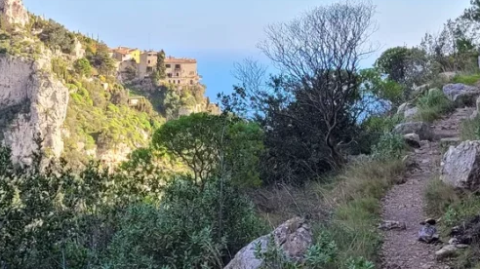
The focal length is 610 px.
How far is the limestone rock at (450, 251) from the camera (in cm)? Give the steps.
Opposite edges: (434, 255), (467, 246)
True size ≈ 32.1 cm
Size in pixels = sqrt((467 - 434)^2 + (255 - 246)^2) = 34 px
Distance = focal length * true size / size in pixels = 610 * 32.1 / 34 = 575.9 cm
